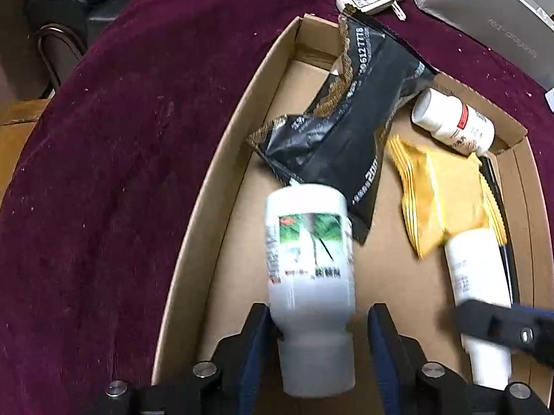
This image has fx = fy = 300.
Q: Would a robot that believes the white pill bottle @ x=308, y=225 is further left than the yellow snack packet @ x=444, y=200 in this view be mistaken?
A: No
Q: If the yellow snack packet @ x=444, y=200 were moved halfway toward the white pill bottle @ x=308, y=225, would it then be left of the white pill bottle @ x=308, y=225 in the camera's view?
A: No
